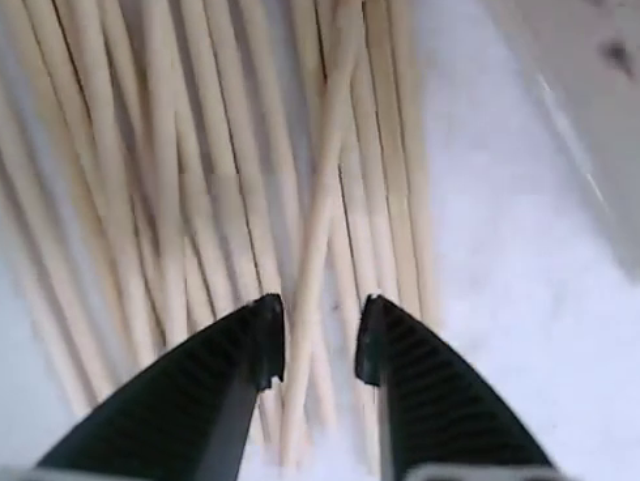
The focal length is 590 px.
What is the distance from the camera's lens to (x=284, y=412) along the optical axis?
0.18 meters

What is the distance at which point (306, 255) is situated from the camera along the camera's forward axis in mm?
171

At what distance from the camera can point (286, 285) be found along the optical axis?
178 mm

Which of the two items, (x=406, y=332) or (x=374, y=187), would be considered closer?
(x=406, y=332)

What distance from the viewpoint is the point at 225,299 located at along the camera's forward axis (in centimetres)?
17.5

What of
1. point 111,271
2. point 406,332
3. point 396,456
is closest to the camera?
point 396,456

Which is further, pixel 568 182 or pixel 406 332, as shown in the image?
pixel 568 182

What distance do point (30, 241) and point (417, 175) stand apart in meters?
0.11

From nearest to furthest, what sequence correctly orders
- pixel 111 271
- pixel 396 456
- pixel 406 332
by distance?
pixel 396 456, pixel 406 332, pixel 111 271

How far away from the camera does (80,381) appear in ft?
0.57

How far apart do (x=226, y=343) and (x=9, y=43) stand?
3.73 inches

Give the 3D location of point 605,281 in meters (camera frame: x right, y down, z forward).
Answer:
(0.097, 0.014, 0.208)

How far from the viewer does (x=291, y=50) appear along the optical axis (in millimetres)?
162

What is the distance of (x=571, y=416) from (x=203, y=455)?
171 mm

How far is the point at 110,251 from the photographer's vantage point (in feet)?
0.54

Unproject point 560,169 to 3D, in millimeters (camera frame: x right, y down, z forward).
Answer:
(77, -23, 192)

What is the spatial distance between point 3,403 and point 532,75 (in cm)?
18.0

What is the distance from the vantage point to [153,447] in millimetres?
87

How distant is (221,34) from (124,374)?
102 mm

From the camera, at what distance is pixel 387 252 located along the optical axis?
18.1 cm

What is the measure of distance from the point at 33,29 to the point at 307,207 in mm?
86

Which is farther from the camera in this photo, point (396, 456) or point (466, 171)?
point (466, 171)

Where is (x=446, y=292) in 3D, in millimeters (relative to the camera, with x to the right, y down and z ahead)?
(40, 16, 191)
